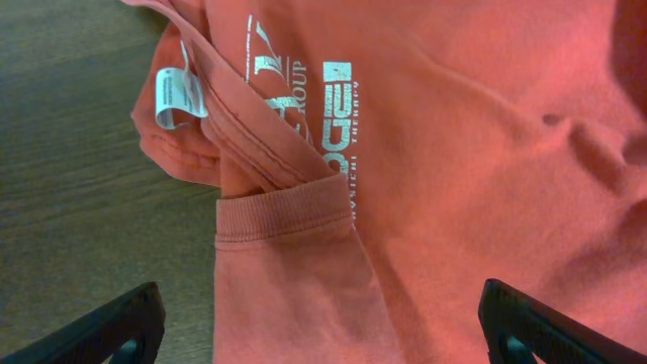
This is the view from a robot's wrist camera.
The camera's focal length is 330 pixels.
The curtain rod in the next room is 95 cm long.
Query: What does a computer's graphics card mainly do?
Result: It produces the images that are shown on the screen.
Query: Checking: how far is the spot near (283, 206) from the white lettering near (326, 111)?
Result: 0.061 m
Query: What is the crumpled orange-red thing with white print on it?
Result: It is a piece of fabric that looks like a shirt.
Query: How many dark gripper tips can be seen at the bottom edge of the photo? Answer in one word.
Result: Two
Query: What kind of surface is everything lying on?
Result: It is lying on a dark grey-brown surface that looks like wood.
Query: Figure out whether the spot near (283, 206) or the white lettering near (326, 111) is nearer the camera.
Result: The spot near (283, 206)
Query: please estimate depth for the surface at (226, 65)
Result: 0.161 m
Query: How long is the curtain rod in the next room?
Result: 95 cm
